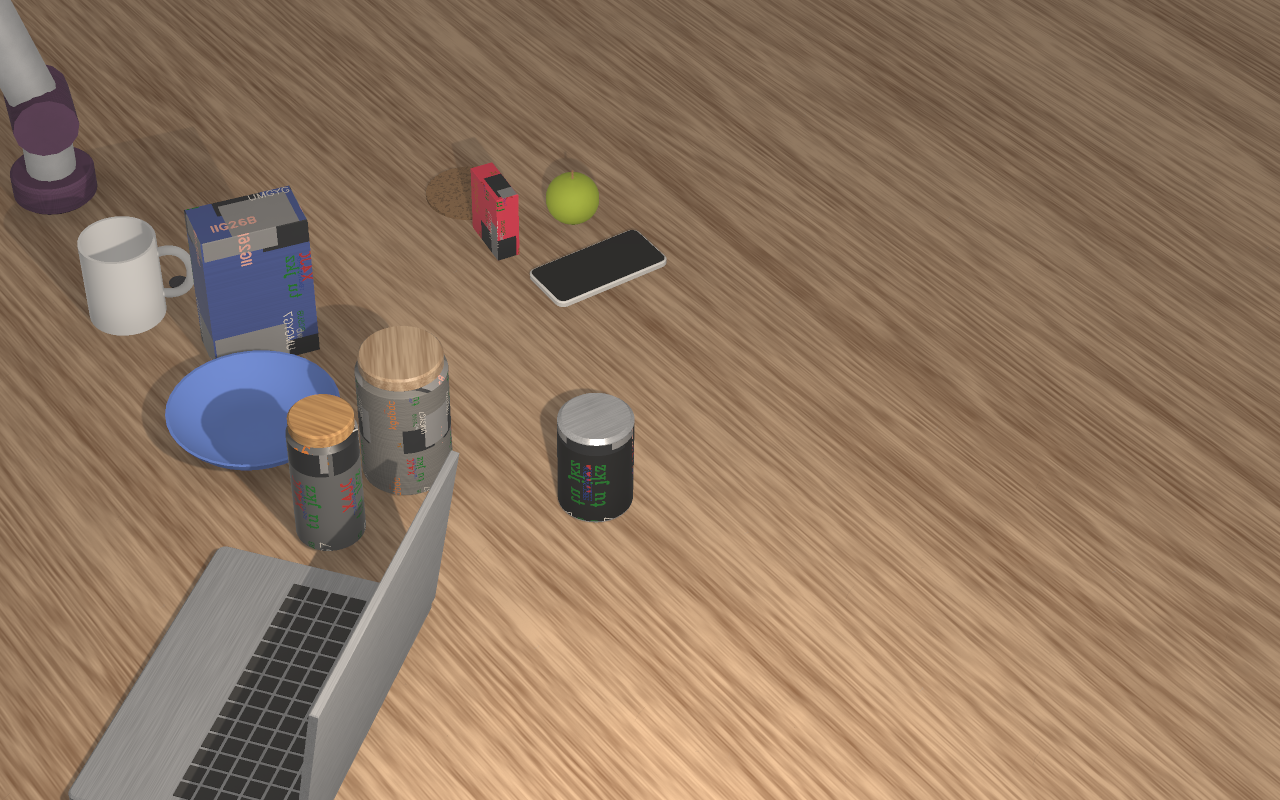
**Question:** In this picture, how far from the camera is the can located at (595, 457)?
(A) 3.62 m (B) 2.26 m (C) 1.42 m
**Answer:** B

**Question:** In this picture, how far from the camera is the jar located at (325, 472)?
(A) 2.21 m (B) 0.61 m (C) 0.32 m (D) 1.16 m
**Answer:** A

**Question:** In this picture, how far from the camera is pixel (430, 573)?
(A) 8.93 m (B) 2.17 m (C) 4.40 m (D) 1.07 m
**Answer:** B

